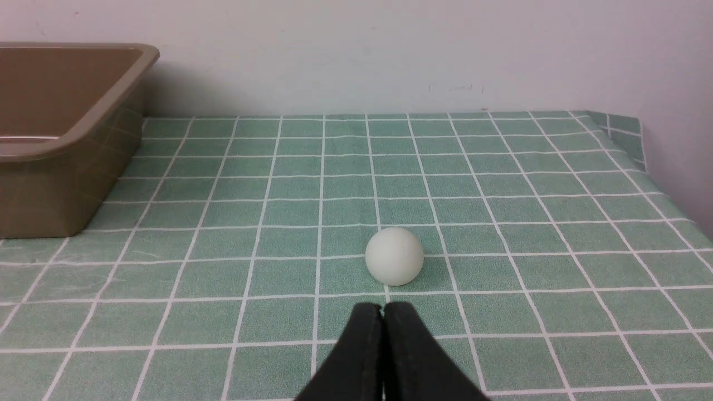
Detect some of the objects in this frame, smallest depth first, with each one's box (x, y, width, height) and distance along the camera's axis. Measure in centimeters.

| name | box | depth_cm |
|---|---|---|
| white ball | [365, 227, 59, 59] | 33.9 |
| brown bin | [0, 43, 159, 195] | 51.7 |

